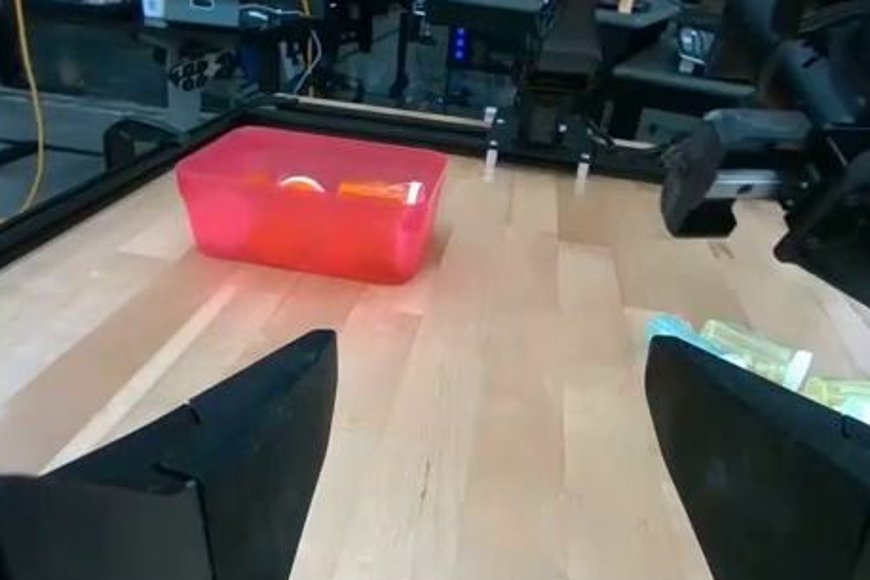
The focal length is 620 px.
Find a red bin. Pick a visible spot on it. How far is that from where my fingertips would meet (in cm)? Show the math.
Where the fingertips would meet: at (495, 364), depth: about 11.0 cm
Red bin: at (283, 213), depth: about 42.3 cm
Forward = object depth - fingertip depth = 42.3 - 11.0 = 31.3 cm
Right of the fingertips: about -11.7 cm
Down from the fingertips: about -4.9 cm
Total distance = sqrt(forward^2 + right^2 + down^2) = sqrt(31.3^2 + (-11.7)^2 + (-4.9)^2) = 33.8 cm
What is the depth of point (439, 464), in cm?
29.7
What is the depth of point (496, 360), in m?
0.378
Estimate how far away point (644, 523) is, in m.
0.279
